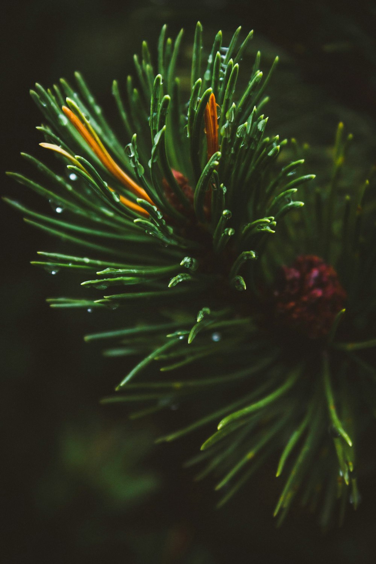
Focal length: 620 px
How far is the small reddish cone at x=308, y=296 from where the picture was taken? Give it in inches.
7.9in
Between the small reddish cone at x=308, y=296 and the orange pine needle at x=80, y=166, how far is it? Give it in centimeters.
8.3cm
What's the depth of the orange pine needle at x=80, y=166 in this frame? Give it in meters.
0.178m
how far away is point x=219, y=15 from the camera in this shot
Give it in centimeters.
27.2cm
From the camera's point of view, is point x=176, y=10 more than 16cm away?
Yes
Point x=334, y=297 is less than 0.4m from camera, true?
Yes
